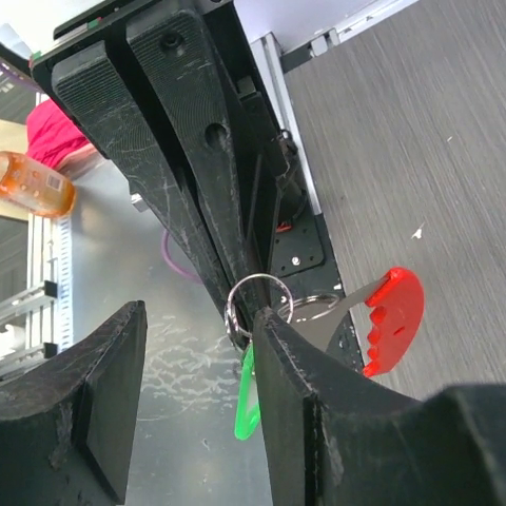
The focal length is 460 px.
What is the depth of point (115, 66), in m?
0.144
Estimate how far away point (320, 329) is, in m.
0.170
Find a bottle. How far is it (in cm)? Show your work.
Pixel: (18, 179)
Edges: (8, 202), (27, 157)
Apparent size = sqrt((27 - 8)^2 + (202 - 157)^2) = 49 px
True size: about 8.5 cm
Distance = focal length * true size / apparent size = 460 * 8.5 / 49 = 79.8 cm
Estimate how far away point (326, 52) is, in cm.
67.0
